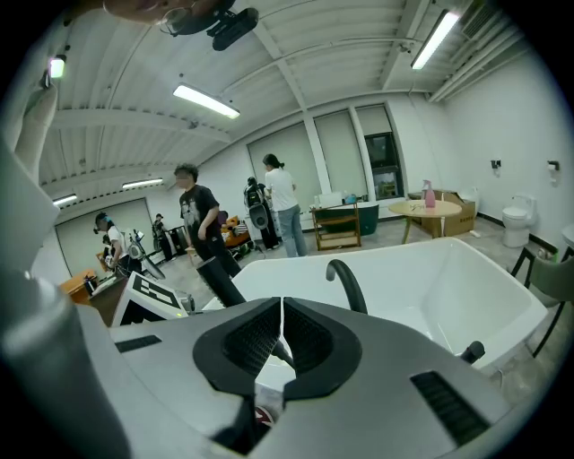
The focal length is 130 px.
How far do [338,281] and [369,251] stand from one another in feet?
0.88

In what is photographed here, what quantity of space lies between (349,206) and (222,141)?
2964mm

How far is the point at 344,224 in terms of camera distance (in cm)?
219.9

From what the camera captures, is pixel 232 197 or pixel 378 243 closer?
pixel 378 243

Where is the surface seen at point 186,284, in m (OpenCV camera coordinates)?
(-1.767, 0.949, 2.036)

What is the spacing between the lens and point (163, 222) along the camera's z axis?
399.4 cm

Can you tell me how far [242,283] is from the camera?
83.5 cm

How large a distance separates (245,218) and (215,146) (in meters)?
2.10

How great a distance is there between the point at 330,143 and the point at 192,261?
4.18 metres

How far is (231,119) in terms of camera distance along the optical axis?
7.206 ft

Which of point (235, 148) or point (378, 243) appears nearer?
point (378, 243)

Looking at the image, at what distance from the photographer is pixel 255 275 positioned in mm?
938

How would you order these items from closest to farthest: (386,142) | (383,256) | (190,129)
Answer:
(383,256) → (190,129) → (386,142)

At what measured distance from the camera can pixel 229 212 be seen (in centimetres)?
363.6

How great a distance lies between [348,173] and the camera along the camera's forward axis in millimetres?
2636

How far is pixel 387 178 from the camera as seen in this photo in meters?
2.43

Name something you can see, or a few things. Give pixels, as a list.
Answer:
- pink bottle [430, 193]
- round table [421, 209]

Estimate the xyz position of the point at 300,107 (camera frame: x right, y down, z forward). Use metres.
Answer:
(0.305, -2.497, 2.151)
